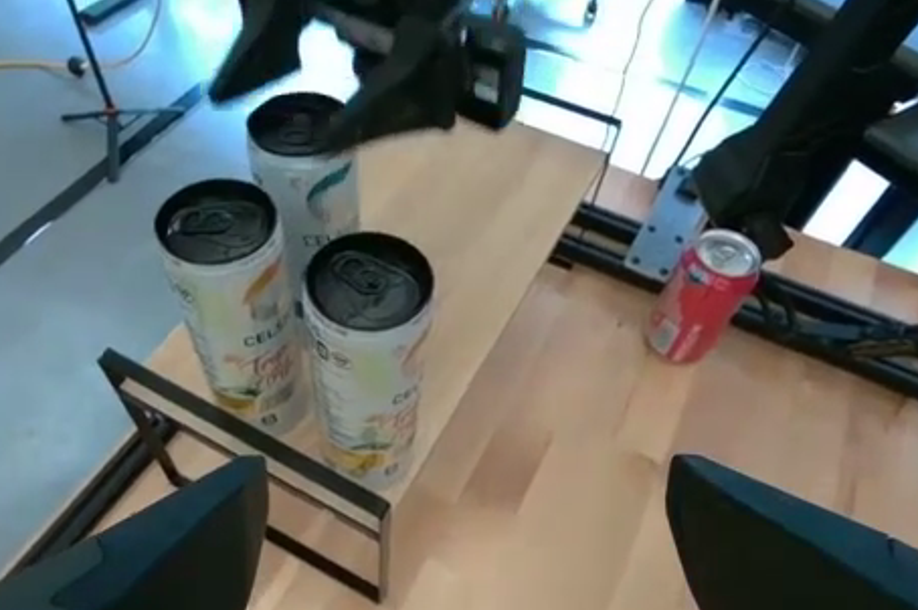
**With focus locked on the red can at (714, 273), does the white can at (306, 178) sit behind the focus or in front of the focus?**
in front of the focus

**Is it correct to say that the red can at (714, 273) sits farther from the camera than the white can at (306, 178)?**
yes

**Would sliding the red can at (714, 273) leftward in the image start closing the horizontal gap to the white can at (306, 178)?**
yes

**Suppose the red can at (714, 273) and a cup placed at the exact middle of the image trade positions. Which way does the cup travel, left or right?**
right

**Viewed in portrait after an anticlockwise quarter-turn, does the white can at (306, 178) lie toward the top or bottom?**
bottom

